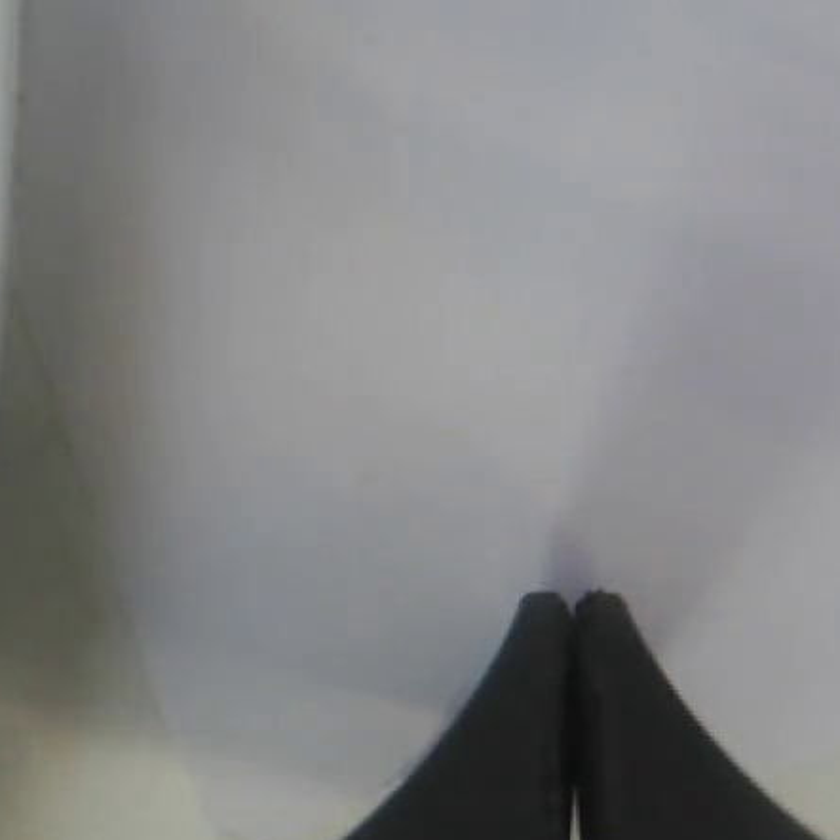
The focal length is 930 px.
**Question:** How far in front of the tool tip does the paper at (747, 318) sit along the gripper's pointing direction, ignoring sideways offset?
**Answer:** 2.1 cm

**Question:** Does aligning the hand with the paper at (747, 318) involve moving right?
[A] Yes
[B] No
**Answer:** A

